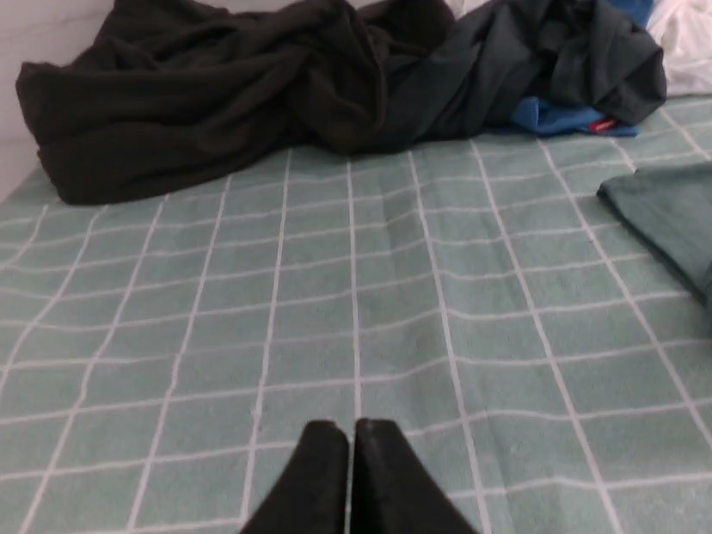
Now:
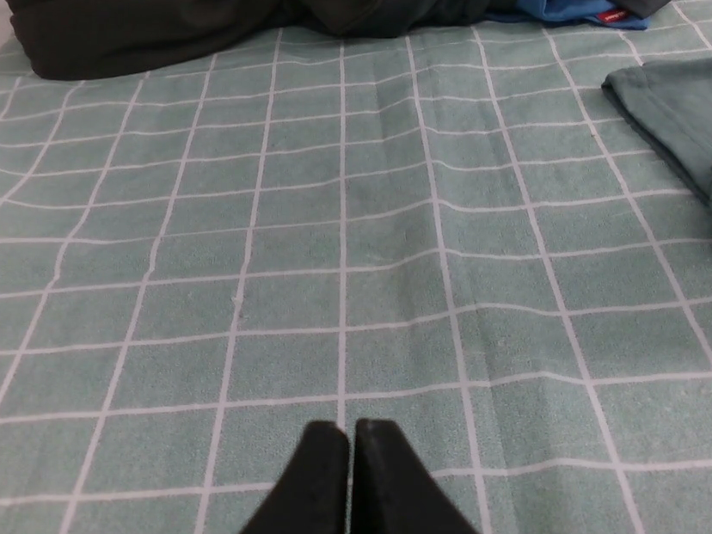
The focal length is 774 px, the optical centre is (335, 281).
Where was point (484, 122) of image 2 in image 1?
[487, 231]
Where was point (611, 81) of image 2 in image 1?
[605, 189]
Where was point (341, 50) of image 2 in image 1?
[348, 167]
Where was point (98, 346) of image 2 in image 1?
[123, 464]
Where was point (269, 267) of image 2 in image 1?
[286, 380]
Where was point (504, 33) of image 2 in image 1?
[501, 145]
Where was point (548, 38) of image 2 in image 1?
[543, 148]
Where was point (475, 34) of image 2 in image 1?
[474, 148]
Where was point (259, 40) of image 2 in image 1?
[270, 160]
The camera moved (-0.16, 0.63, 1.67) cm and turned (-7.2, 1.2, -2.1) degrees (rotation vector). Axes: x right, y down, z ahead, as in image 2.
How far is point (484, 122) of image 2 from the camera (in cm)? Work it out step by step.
In image 1: (487, 231)
Lens distortion: small
Without the rotation = (487, 231) rotated by (7.2, -1.2, 2.1) degrees = (476, 138)
Disparity in y = 138 − 122 = 16 px
Pixels from centre = 138 − 281 = -143 px
Depth = (focal length × move down − pixels from centre × move ahead) / disparity = (774 × 0.63 − (-143) × 1.67) / 16 = (487.62 − (-238.81)) / 16 = 726.43 / 16 = 45.4 cm
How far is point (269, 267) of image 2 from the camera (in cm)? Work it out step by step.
In image 1: (286, 380)
Lens distortion: small
Without the rotation = (286, 380) rotated by (7.2, -1.2, 2.1) degrees = (268, 280)
Disparity in y = 280 − 267 = 13 px
Pixels from centre = 280 − 281 = -1 px
Depth = (focal length × move down − pixels from centre × move ahead) / disparity = (774 × 0.63 − (-1) × 1.67) / 13 = (487.62 − (-1.67)) / 13 = 489.29 / 13 = 37.6 cm
